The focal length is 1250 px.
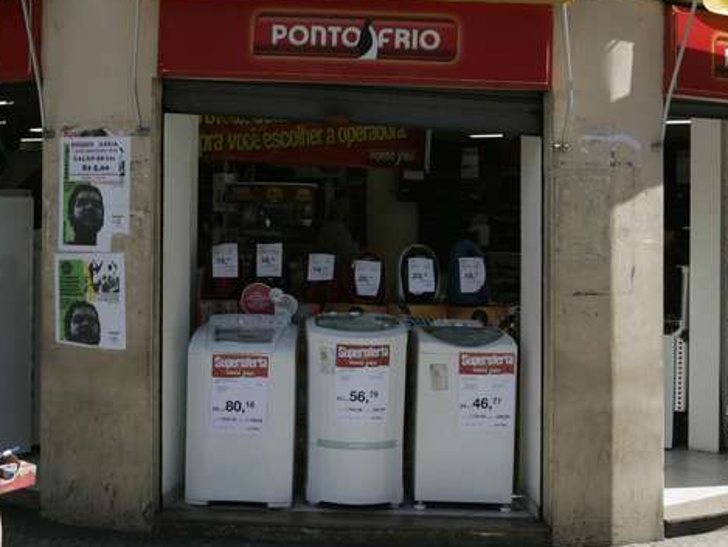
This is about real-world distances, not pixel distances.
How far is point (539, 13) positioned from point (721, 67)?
139cm

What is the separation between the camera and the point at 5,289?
30.6 ft

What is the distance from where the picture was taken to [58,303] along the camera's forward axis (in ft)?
26.3

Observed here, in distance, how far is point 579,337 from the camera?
7.83m

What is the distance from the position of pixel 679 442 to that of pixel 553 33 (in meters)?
4.51

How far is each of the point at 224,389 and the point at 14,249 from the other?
248 centimetres

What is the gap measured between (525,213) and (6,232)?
153 inches

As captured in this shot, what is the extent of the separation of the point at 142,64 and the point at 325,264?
7.78 feet

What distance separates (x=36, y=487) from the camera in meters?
8.31

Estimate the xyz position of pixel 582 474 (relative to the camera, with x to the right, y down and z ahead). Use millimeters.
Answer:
(1371, 1260, 7815)

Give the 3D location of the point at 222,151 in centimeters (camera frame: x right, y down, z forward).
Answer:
(-139, -120, 1223)

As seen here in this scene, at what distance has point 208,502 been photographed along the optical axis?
26.3ft

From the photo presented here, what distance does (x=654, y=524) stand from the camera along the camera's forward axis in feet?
26.1

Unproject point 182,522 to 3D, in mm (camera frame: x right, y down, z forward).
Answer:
(-1134, 1555, 7737)

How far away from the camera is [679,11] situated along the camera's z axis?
8036mm

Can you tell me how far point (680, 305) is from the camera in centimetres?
1074

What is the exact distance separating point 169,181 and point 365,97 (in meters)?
1.37

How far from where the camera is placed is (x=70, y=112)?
7.91 m
